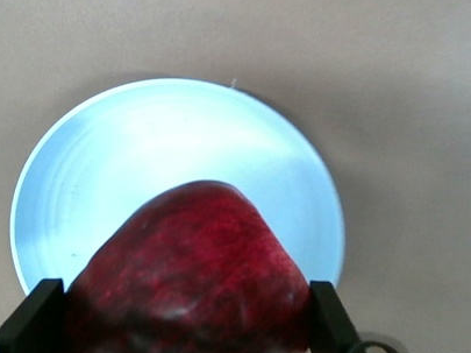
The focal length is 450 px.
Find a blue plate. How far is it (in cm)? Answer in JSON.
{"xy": [176, 140], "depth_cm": 27.7}
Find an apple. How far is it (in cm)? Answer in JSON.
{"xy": [187, 291], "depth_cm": 12.5}
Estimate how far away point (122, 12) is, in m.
0.268
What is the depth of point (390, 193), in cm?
28.9
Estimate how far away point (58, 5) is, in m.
0.268
